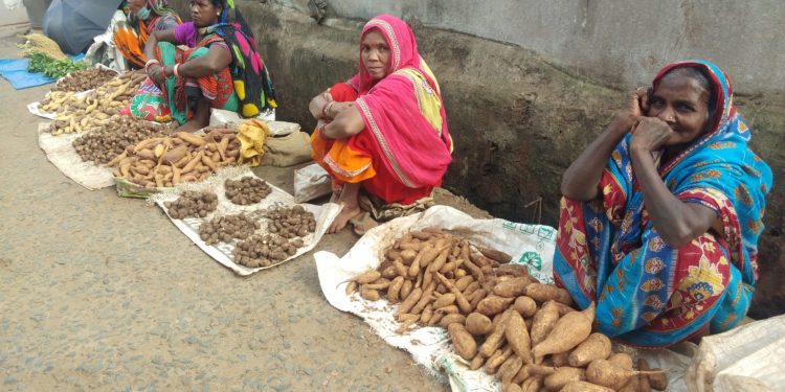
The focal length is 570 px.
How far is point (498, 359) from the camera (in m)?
2.28
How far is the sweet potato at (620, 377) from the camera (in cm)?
205.5
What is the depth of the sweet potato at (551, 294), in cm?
249.6
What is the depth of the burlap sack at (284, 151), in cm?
460.2
